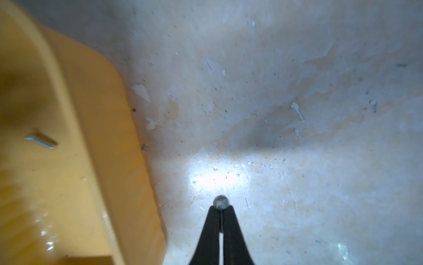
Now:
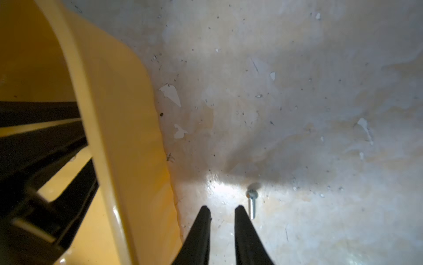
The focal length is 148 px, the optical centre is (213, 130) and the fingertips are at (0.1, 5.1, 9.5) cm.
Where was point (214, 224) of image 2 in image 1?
[187, 201]
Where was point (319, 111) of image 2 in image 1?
[262, 99]
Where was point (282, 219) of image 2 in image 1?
[242, 190]
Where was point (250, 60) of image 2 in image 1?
[204, 60]
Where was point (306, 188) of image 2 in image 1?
[258, 162]
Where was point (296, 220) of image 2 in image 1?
[253, 190]
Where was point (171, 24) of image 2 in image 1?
[136, 33]
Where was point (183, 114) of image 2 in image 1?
[153, 108]
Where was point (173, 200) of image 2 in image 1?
[150, 184]
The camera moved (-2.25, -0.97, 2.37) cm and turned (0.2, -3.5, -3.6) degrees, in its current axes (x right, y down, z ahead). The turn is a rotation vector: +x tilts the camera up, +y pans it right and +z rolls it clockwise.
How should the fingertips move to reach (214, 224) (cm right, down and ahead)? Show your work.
Match in image 1: (187, 201)
Lens distortion: small
Corrected for the turn = (187, 201) rotated by (-0.2, 3.5, 3.6) degrees = (192, 199)
Parallax in y = 199 - 224 = -25 px
Pixels from centre = 199 - 130 = 69 px
Depth = (focal length * move down - pixels from centre * move ahead) / parallax = (148 * (-0.97) - 69 * 2.37) / (-25) = (-143.56 - 163.53) / (-25) = -307.09 / (-25) = 12.3 cm
Right of the camera ≈ 0.1 cm
Down from the camera ≈ 7.2 cm
Offset = (right, down, depth) - fingertips = (0.1, 7.2, 12.3) - (0.1, 5.1, 9.5) = (0.0, 2.1, 2.8) cm
Between the fingers? no
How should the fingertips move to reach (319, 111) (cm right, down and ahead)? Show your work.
Match in image 1: (262, 99)
Lens distortion: small
Corrected for the turn = (262, 99) rotated by (-0.2, 3.5, 3.6) degrees = (274, 102)
Parallax in x = 274 - 319 = -45 px
Pixels from centre = 274 - 213 = 61 px
Depth = (focal length * move right - pixels from centre * move ahead) / parallax = (148 * (-2.25) - 61 * 2.37) / (-45) = (-333 - 144.57) / (-45) = -477.57 / (-45) = 10.6 cm
Right of the camera = (x - centre x) * depth / focal length = (319 - 213) * 10.6 / 148 = 7.6 cm
Down from the camera = (y - centre y) * depth / focal length = (111 - 130) * 10.6 / 148 = -1.4 cm
Offset = (right, down, depth) - fingertips = (7.6, -1.4, 10.6) - (0.1, 5.1, 9.5) = (7.5, -6.5, 1.1) cm
Between the fingers? no
